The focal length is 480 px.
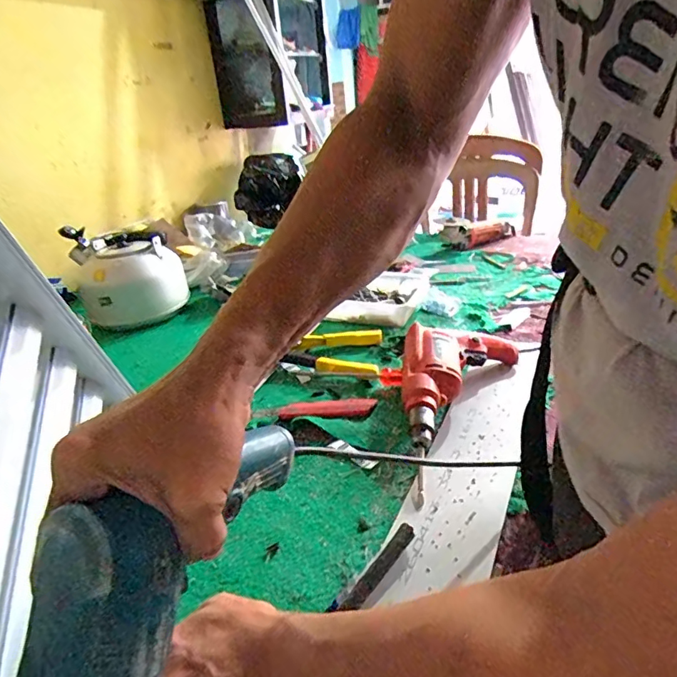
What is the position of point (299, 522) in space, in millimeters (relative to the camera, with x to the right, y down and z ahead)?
(-42, 196, 513)

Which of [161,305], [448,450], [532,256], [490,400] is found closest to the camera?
[448,450]

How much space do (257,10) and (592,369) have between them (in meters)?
1.78

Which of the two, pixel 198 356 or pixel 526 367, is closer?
pixel 198 356

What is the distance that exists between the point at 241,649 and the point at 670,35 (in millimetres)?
408

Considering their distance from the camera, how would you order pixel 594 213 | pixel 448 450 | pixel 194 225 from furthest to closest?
pixel 194 225 → pixel 448 450 → pixel 594 213

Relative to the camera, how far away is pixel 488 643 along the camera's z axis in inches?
8.50

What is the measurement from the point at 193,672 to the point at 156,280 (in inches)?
33.44

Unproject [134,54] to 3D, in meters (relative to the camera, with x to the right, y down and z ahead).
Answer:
(-0.638, -0.886, 1.506)

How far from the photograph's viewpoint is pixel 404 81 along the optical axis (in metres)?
0.33

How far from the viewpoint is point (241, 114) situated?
6.193ft

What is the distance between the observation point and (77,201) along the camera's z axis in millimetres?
1331

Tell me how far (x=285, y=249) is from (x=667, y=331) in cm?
21.6

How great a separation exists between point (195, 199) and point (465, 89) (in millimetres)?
1605

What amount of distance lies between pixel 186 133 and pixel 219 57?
0.34 m

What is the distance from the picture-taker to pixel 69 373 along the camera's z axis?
41.5cm

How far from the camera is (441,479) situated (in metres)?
0.54

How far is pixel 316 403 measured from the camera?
26.92 inches

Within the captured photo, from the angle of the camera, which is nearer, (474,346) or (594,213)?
(594,213)

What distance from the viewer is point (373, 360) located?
80.4 cm

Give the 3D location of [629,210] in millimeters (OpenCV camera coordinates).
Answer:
(143, -63, 238)

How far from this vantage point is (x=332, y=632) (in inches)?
11.63
